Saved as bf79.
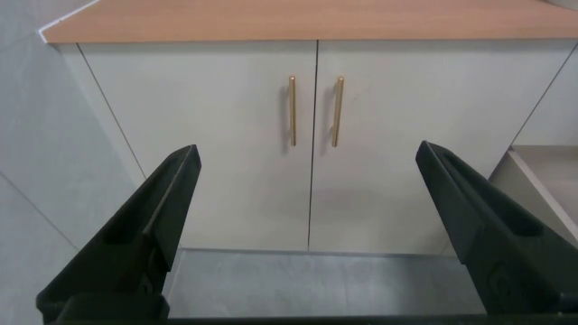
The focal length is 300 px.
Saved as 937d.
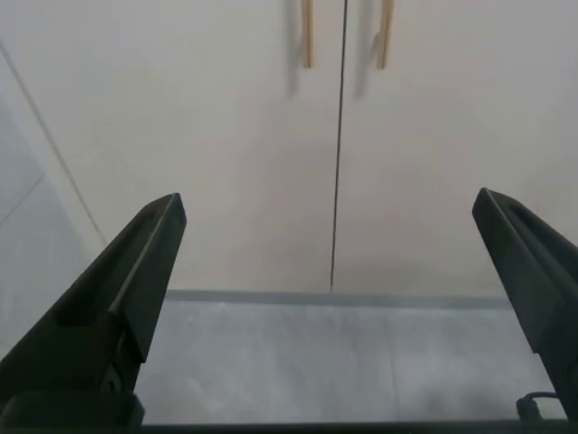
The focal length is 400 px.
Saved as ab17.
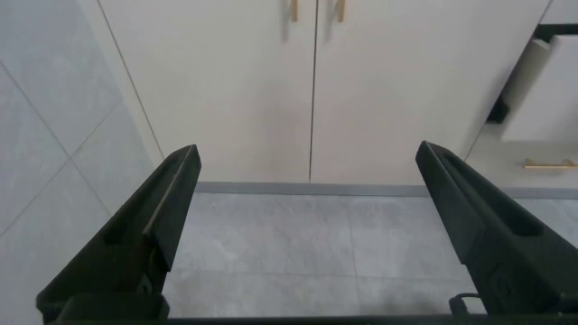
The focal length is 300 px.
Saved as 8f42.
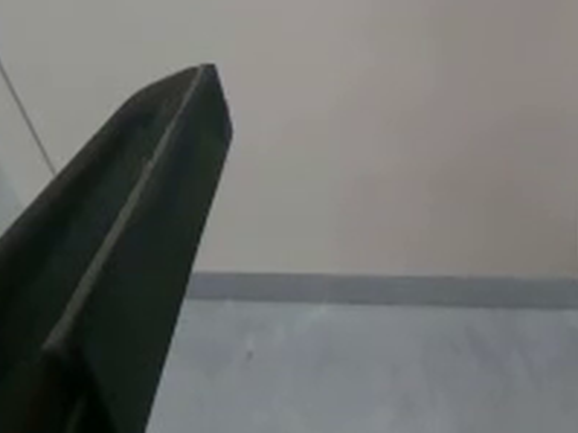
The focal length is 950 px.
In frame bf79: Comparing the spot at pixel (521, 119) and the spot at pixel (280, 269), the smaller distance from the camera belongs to the spot at pixel (521, 119).
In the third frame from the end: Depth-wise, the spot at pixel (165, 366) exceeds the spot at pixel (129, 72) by 32.6 cm.
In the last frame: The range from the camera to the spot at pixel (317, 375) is 91.7 cm.
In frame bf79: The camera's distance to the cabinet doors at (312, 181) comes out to 71.4 cm.
